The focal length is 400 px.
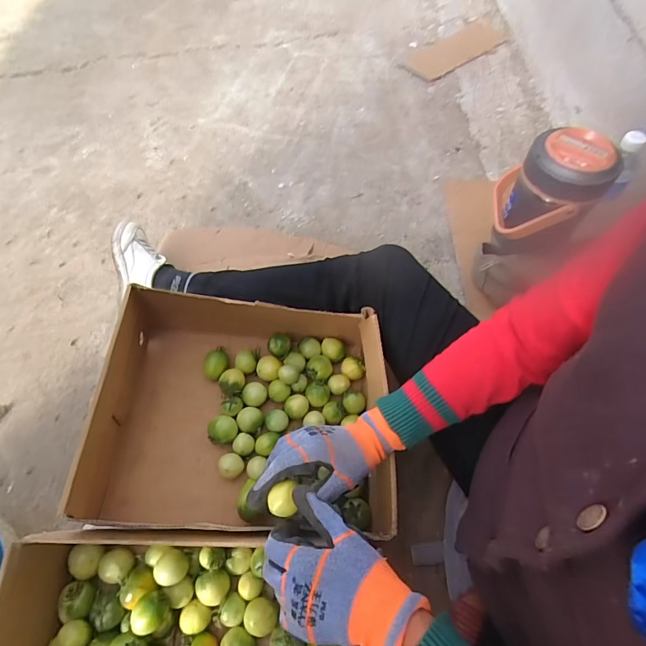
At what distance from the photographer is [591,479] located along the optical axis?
22.1 cm

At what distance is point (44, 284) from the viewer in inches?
31.65

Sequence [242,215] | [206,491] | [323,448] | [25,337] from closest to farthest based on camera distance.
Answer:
[323,448] → [206,491] → [25,337] → [242,215]

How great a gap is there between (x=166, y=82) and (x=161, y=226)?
1.601ft

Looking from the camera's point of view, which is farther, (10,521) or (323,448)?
(10,521)

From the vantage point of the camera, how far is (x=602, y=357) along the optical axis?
0.223 meters

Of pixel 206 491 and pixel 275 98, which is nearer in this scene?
pixel 206 491

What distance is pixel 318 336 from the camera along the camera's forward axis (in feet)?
1.968

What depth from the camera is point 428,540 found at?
543 mm

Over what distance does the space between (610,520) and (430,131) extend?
1005 mm

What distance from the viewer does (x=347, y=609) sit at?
12.39 inches

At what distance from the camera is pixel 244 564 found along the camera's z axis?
452 mm

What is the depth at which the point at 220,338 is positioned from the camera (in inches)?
23.60

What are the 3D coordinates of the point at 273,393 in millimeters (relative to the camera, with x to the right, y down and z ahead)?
(-69, 99, 559)

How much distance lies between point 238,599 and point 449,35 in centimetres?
149.1

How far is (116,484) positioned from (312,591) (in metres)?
0.298

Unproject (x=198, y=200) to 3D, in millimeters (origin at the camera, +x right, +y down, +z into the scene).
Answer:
(-285, -281, 918)

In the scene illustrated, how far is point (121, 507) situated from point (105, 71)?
1.286 metres

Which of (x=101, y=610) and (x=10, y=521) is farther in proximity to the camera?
(x=10, y=521)

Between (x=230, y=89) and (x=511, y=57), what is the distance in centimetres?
81.1

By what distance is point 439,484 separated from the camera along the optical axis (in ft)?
1.830

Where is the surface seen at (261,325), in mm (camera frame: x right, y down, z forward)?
(-89, 4, 581)

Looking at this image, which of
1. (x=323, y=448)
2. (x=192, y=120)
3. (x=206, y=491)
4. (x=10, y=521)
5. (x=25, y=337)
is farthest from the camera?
(x=192, y=120)
